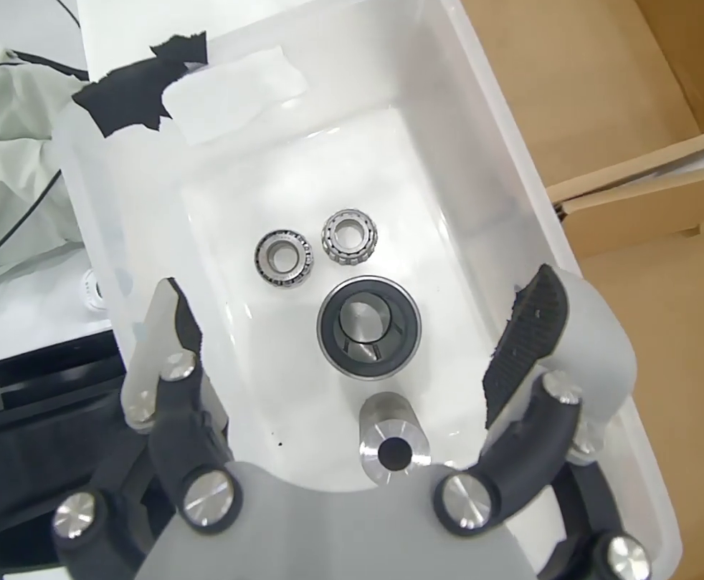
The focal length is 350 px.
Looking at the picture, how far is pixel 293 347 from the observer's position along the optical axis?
23.8cm

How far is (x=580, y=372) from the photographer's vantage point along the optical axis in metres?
0.079

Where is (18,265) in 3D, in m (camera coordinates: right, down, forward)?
(-0.493, -0.035, 0.482)

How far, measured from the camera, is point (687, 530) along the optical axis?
22.2 cm

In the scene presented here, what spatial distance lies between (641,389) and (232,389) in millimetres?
279

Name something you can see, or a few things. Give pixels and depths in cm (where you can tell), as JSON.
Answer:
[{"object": "clear plastic bin", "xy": [480, 79]}, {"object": "larger black-ringed bearing", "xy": [368, 328]}, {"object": "steel cylinder", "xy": [394, 440], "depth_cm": 18.9}]

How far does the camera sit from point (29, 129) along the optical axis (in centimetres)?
41.3

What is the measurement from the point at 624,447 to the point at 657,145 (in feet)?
0.694

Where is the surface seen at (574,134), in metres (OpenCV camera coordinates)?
(0.155, -0.108, 0.222)

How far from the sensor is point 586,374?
0.258 feet

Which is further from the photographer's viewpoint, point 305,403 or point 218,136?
point 305,403

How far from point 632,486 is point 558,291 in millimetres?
128

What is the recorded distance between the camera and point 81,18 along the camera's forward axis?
0.241 meters

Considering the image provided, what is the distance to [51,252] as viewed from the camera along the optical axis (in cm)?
48.5

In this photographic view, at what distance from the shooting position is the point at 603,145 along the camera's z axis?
0.726 ft

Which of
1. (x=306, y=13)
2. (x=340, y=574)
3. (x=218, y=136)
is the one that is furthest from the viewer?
(x=218, y=136)

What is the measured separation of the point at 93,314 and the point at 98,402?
17.0 centimetres
